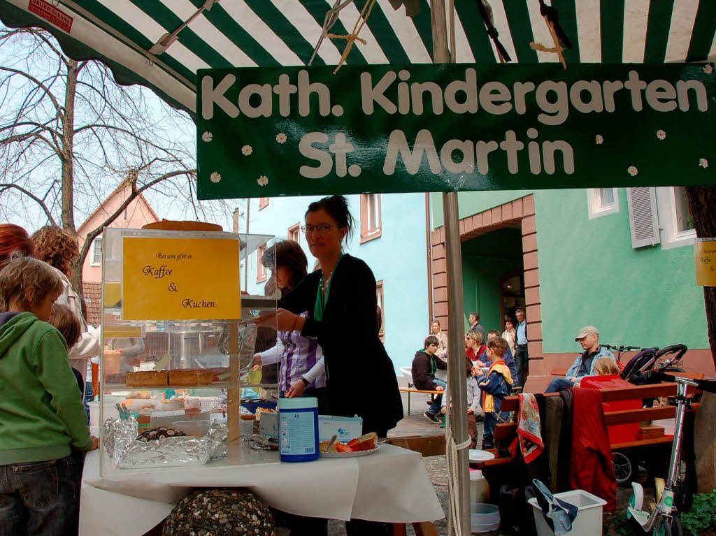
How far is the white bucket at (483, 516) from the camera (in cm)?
372.7
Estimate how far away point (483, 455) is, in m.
3.86
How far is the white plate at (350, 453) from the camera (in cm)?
185.5
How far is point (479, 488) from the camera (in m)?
3.90
